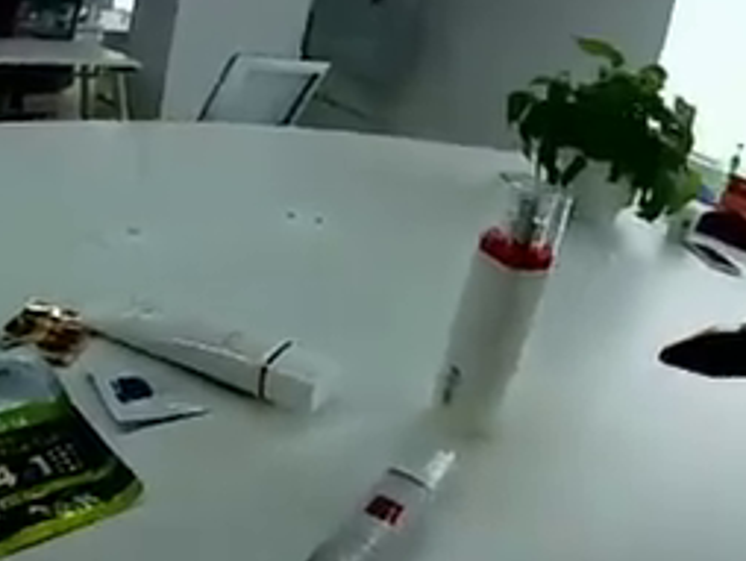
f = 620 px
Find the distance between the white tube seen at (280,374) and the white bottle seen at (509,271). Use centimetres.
around 15.0 centimetres
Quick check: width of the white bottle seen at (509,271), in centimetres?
around 4.5 centimetres
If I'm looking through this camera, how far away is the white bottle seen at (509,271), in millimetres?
around 350 millimetres
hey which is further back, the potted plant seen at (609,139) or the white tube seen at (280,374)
the potted plant
